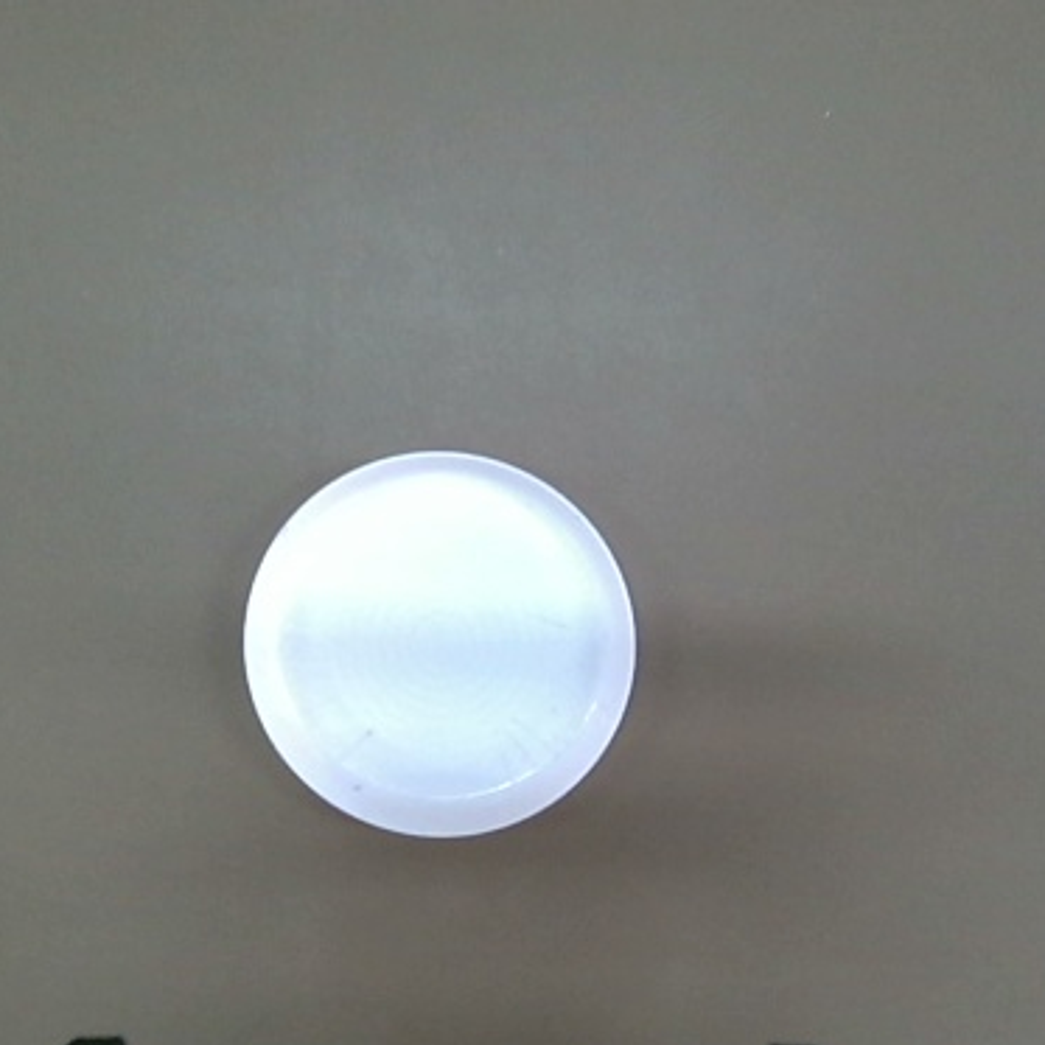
Q1. I'm curious how wide the white plate is. I need it in mm.
A1. 184

